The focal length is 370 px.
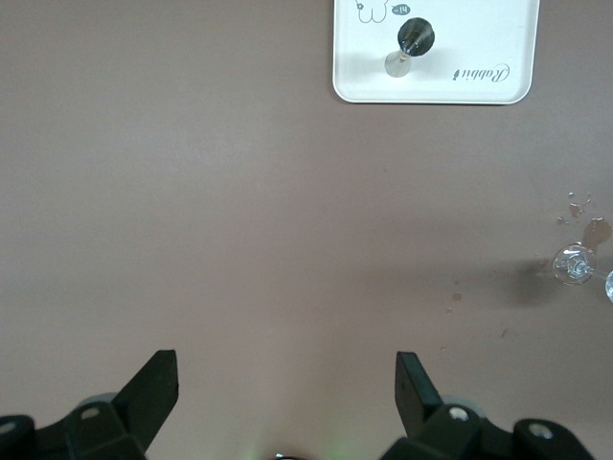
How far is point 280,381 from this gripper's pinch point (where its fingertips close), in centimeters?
55.0

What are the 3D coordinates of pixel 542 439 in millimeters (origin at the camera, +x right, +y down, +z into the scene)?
(58, 51, 92)

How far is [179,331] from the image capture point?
0.661 meters

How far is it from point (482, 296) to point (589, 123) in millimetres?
325

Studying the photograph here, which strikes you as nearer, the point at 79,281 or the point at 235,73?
the point at 235,73

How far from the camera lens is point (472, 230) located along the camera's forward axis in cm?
61.9

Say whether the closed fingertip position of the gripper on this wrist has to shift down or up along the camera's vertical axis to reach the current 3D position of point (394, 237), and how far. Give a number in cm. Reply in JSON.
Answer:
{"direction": "up", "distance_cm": 5.7}

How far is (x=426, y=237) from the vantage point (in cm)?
62.3

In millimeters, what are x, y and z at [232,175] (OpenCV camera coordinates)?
(-128, -97, 616)

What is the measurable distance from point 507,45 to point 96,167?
0.690 metres

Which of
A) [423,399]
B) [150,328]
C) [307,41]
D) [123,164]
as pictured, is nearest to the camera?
[423,399]

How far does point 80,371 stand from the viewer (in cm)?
67.9

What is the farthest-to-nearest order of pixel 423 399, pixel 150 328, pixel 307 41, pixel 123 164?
pixel 150 328
pixel 123 164
pixel 307 41
pixel 423 399

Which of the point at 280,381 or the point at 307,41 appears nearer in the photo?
the point at 307,41

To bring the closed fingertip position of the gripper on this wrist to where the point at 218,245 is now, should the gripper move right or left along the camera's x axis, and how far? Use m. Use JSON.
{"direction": "left", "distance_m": 0.145}

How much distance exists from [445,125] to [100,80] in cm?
56.3

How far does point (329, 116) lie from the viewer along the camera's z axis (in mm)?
597

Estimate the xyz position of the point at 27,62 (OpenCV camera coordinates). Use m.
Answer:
(-0.456, -0.276, 0.595)

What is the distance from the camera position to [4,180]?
2.053 feet

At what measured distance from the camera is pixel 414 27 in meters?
0.461

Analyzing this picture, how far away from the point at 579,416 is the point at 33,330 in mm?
1002

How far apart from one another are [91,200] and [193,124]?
0.727 ft

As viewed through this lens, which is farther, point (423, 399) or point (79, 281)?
point (79, 281)

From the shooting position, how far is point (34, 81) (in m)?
0.599

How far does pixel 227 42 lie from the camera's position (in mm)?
583

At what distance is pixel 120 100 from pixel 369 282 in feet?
1.676

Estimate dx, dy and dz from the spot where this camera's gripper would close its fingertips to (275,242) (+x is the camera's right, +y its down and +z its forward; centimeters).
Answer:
(-4.8, -4.7, 46.7)
